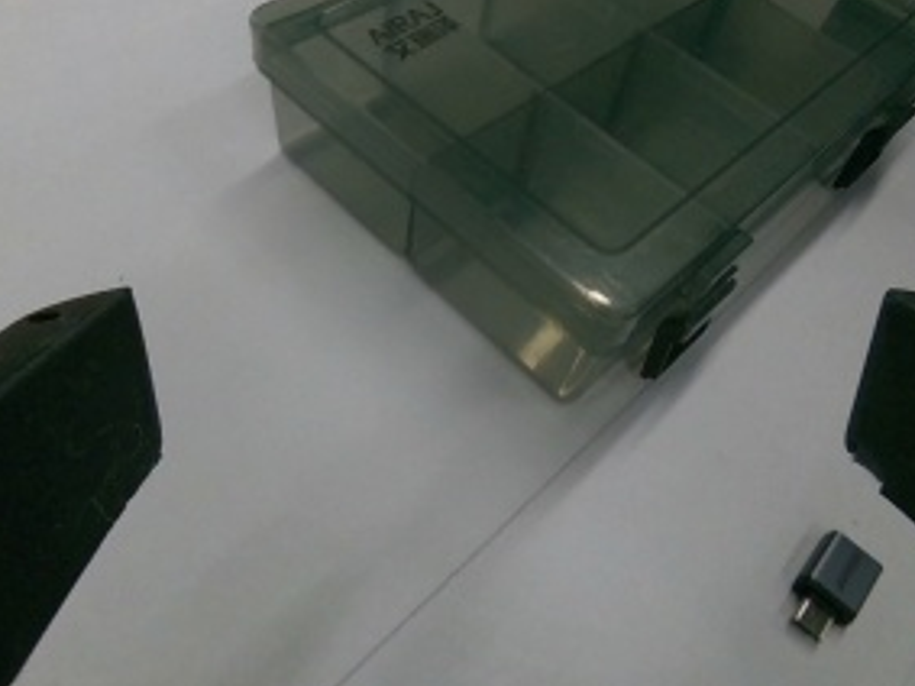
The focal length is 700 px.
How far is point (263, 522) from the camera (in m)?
0.17
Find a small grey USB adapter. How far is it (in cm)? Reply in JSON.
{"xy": [835, 584], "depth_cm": 16.9}
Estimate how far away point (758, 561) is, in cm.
17.8
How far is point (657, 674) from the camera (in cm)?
16.1
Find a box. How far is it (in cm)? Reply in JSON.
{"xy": [564, 134], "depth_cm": 18.3}
